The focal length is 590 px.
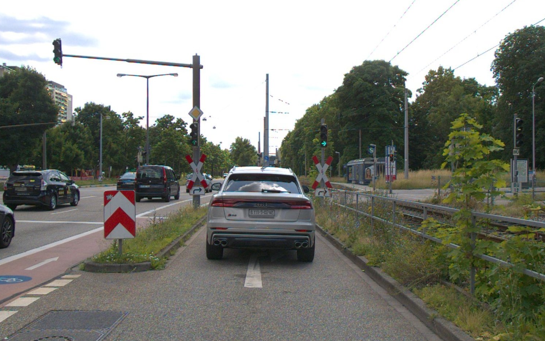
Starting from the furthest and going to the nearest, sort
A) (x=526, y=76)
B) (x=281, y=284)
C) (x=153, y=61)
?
1. (x=526, y=76)
2. (x=153, y=61)
3. (x=281, y=284)

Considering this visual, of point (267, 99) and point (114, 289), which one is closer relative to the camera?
point (114, 289)

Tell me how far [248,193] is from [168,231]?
11.1 ft

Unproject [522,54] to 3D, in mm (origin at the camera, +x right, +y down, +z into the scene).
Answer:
(29856, -13231, 69595)

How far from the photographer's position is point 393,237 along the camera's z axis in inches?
371

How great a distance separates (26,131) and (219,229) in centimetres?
5533

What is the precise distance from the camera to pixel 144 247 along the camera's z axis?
1002 centimetres

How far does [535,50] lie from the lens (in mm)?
68057

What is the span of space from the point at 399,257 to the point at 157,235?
560cm

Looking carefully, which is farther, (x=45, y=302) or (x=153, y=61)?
(x=153, y=61)

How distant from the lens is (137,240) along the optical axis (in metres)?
11.4

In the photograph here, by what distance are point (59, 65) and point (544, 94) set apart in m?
59.0

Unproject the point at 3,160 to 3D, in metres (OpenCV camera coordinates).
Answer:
(-27.17, -0.96, 59.65)

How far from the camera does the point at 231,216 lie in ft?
32.5

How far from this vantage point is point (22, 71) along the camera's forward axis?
59.4 metres

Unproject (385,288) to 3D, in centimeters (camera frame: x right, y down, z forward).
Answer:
(158, 157, 818)

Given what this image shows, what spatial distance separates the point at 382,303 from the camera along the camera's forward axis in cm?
719

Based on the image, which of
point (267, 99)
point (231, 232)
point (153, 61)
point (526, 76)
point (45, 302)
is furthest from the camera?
point (526, 76)

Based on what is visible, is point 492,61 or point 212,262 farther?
point 492,61

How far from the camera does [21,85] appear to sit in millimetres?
58796

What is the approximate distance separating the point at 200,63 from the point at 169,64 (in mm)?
1159

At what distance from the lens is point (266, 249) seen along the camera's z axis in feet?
33.6

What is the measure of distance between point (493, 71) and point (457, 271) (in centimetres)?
7172
